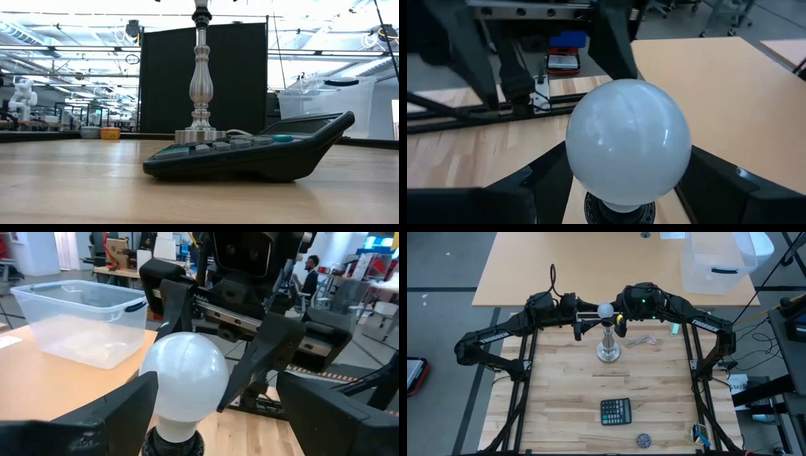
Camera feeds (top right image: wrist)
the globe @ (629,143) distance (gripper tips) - 1.3 inches
